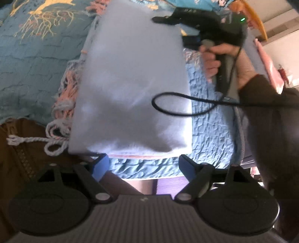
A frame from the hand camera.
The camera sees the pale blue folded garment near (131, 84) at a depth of 7 in.
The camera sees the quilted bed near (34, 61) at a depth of 6 in.
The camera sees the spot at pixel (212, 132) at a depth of 14 in.
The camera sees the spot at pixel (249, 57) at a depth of 16 in.
